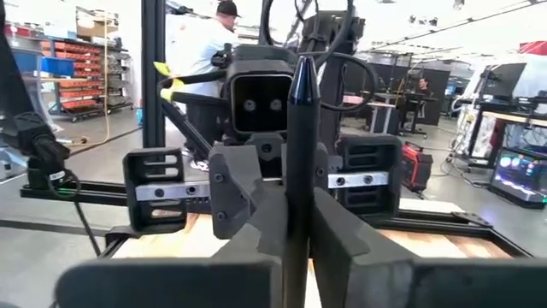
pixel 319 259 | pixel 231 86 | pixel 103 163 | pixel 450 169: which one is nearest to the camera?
pixel 319 259

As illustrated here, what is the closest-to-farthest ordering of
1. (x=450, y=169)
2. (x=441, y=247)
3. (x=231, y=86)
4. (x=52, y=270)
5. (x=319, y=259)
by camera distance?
(x=319, y=259), (x=231, y=86), (x=441, y=247), (x=52, y=270), (x=450, y=169)

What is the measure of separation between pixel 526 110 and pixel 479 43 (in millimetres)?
2000

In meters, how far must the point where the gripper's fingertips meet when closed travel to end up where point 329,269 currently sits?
0.035

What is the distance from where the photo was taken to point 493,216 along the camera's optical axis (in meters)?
2.457

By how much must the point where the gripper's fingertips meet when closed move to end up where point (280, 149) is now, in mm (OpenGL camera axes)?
(-4, 21, -87)

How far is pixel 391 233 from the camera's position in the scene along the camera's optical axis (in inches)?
23.17

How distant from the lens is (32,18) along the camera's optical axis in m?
3.456

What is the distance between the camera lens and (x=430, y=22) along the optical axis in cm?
446.1

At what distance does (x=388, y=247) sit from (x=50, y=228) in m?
2.159

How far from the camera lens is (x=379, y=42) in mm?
4645

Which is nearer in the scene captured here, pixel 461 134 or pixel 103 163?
pixel 103 163

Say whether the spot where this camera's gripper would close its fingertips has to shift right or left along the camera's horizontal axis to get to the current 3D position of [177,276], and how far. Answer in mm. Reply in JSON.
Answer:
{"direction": "left", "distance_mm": 22}

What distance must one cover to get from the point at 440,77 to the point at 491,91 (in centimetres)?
112.8

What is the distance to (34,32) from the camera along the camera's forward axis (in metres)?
3.490

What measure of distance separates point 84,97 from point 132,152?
4.843 m

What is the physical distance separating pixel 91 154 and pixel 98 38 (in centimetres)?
219.2

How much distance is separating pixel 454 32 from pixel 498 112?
6.380ft

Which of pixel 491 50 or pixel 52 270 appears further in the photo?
pixel 491 50

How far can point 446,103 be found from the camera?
4.671 metres

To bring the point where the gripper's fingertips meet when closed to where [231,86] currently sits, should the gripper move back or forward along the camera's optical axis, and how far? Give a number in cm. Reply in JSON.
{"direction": "forward", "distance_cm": 8.6}

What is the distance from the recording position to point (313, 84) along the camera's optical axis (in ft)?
0.278

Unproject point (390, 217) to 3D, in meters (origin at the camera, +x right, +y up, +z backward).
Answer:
(0.087, -0.047, -0.204)

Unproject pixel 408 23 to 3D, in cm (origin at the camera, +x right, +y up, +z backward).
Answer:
(222.2, 211.2, -451.0)

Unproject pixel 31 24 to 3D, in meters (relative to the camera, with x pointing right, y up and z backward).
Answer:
(-3.012, 1.608, -3.459)

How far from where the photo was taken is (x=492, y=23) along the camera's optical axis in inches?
166.12

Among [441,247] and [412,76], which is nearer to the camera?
[441,247]
